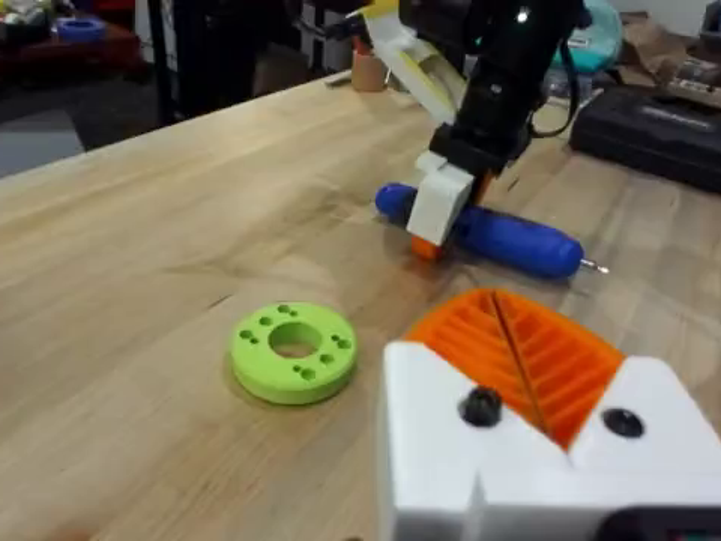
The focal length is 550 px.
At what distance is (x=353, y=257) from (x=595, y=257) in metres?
0.239

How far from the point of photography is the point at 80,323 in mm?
404

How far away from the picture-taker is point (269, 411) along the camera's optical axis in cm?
35.3

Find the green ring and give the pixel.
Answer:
(290,350)

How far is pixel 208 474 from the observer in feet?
1.023

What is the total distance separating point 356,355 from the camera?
0.400 m

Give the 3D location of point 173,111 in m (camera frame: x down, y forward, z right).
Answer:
(-0.668, 2.312, -0.788)

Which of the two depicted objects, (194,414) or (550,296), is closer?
(194,414)

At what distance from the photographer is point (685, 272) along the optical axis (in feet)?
1.727

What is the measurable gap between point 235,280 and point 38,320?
5.80 inches

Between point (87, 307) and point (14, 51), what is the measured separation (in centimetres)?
107.7

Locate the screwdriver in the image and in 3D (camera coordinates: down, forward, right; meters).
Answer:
(497,235), at (-0.032, 0.494, 0.124)

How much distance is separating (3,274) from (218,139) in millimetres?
328

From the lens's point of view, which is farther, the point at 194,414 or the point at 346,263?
the point at 346,263

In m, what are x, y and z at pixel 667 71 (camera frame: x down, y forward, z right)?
(-0.417, 1.152, 0.644)

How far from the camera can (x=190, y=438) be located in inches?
13.02

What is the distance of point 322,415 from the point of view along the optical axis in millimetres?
352

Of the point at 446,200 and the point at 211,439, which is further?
the point at 446,200

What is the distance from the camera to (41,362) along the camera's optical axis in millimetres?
370
